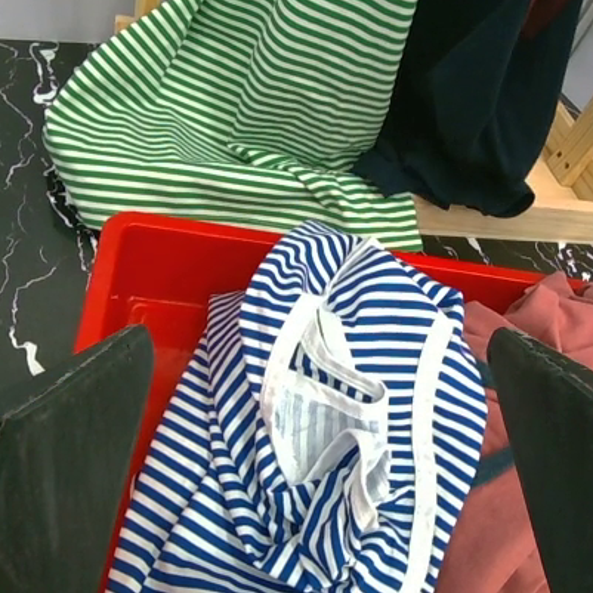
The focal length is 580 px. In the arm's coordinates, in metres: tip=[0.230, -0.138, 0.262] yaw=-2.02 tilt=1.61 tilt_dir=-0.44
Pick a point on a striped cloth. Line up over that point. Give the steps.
Striped cloth: pixel (303, 479)
Going straight down, the gripper lands at: (210, 567)
Error right in the image: about 0.044 m
Error up in the image: about 0.046 m
Image right, in the arm's axes = (cos(yaw), sin(yaw)) = (cos(-2.02), sin(-2.02)) = (-0.434, -0.901)
Image up, in the arm's axes = (-sin(yaw), cos(yaw)) = (0.901, -0.434)
Move = error right * image right + error up * image up = 0.044 * (-0.434, -0.901) + 0.046 * (0.901, -0.434) = (0.022, -0.060) m
Goal = tip + move = (0.230, -0.138) + (0.022, -0.060) = (0.252, -0.198) m
Length of the move = sqrt(0.022^2 + (-0.060)^2) = 0.064 m
Lined up before moving (within 0.02 m)? 0.064 >= 0.02, so no
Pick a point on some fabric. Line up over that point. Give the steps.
Fabric: pixel (470, 12)
Going straight down, the gripper lands at: (210, 567)
Error right in the image: about 0.107 m
Error up in the image: about 0.313 m
Image right, in the arm's axes = (cos(yaw), sin(yaw)) = (cos(-2.02), sin(-2.02)) = (-0.434, -0.901)
Image up, in the arm's axes = (-sin(yaw), cos(yaw)) = (0.901, -0.434)
Move = error right * image right + error up * image up = 0.107 * (-0.434, -0.901) + 0.313 * (0.901, -0.434) = (0.236, -0.232) m
Goal = tip + move = (0.230, -0.138) + (0.236, -0.232) = (0.466, -0.370) m
Length of the move = sqrt(0.236^2 + (-0.232)^2) = 0.331 m
Lined up before moving (within 0.02 m)? 0.331 >= 0.02, so no
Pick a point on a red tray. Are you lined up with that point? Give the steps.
Red tray: pixel (158, 268)
Going straight down, the gripper lands at: (210, 567)
Error right in the image: about -0.065 m
Error up in the image: about 0.195 m
Image right, in the arm's axes = (cos(yaw), sin(yaw)) = (cos(-2.02), sin(-2.02)) = (-0.434, -0.901)
Image up, in the arm's axes = (-sin(yaw), cos(yaw)) = (0.901, -0.434)
Move = error right * image right + error up * image up = -0.065 * (-0.434, -0.901) + 0.195 * (0.901, -0.434) = (0.204, -0.026) m
Goal = tip + move = (0.230, -0.138) + (0.204, -0.026) = (0.434, -0.164) m
Length of the move = sqrt(0.204^2 + (-0.026)^2) = 0.206 m
Lined up (within 0.02 m)? 0.206 >= 0.02, so no
